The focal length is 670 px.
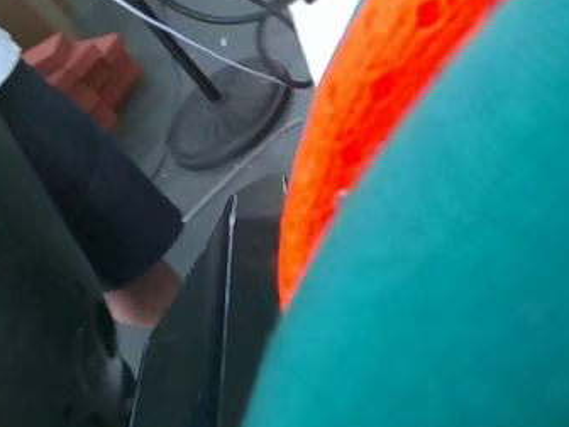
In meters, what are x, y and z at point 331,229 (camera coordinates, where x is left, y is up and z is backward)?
(-0.004, -0.001, -0.065)

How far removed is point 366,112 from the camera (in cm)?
6.8

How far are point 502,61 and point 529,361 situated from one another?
2.5cm

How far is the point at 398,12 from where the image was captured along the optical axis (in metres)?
0.06

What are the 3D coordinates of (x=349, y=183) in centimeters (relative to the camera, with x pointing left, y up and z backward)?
(-0.7, 0.3, -7.0)

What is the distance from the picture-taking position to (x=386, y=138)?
0.06 metres

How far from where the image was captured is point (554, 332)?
0.180 feet

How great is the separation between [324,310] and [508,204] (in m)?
0.02

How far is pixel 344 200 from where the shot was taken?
65 millimetres

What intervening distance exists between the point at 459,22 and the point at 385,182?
16 millimetres

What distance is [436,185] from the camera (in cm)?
5.7

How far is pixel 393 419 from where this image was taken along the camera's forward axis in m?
0.06

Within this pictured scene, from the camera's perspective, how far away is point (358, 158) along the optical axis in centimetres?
7.0

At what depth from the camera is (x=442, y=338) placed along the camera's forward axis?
0.185 ft

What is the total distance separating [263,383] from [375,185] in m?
0.02

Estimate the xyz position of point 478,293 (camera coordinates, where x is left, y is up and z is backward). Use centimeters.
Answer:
(-1.6, -0.6, -5.5)
